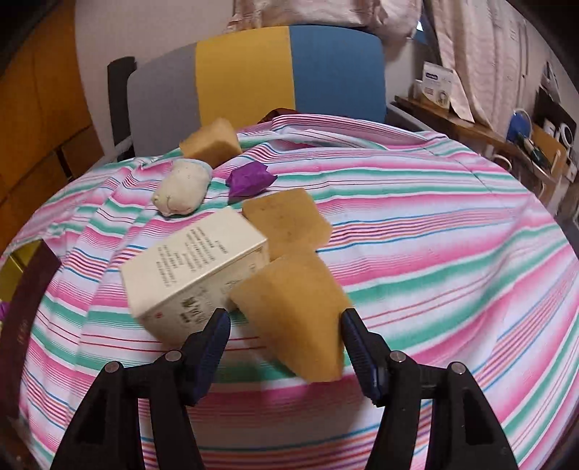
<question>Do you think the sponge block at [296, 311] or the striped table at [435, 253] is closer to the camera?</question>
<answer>the sponge block</answer>
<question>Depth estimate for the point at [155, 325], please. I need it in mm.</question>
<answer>about 115 mm</answer>
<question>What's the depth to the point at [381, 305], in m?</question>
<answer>about 0.157 m</answer>
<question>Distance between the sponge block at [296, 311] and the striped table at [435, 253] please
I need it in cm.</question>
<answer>about 16.6 cm</answer>
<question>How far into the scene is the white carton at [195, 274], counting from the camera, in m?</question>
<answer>about 0.122 m</answer>
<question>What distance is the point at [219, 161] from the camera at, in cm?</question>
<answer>about 29.1 cm</answer>
